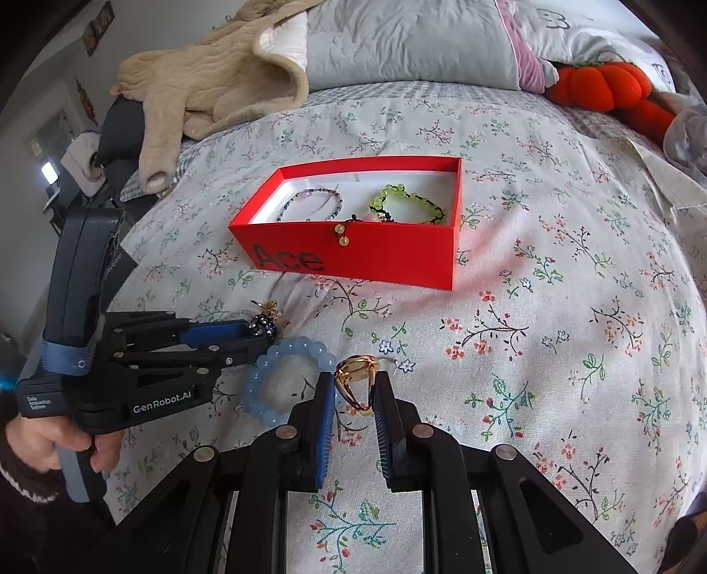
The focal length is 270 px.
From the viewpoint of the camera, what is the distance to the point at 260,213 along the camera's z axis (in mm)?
225

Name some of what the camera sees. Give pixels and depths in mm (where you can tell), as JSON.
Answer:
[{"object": "orange plush pumpkin", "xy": [606, 88]}, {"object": "blue bead bracelet", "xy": [283, 375]}, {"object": "gold ring", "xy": [356, 380]}, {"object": "black box", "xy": [117, 265]}, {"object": "beige garment", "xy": [212, 97], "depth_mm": 639}, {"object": "black beaded charm", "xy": [263, 328], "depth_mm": 196}]

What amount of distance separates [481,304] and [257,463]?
15.8 centimetres

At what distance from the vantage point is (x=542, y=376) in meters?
0.133

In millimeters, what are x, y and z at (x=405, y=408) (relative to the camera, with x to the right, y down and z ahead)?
(17, 33, 88)

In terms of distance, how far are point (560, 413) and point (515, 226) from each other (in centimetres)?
15.8

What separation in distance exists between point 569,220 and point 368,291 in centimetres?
20.9

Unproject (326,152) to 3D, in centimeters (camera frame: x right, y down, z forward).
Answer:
(-4.6, -26.0, 39.1)

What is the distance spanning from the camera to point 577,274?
162 millimetres

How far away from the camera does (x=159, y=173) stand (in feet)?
1.996

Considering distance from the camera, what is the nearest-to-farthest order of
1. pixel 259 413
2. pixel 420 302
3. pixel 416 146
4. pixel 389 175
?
pixel 259 413 → pixel 420 302 → pixel 389 175 → pixel 416 146

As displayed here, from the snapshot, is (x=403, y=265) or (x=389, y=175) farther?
(x=389, y=175)

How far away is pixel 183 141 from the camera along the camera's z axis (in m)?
0.737

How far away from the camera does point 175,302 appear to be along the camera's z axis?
0.254m

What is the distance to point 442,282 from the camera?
17.8 cm

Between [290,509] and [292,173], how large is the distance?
0.906 ft

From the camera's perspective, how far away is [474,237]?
20.6 cm

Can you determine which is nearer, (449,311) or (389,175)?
(449,311)
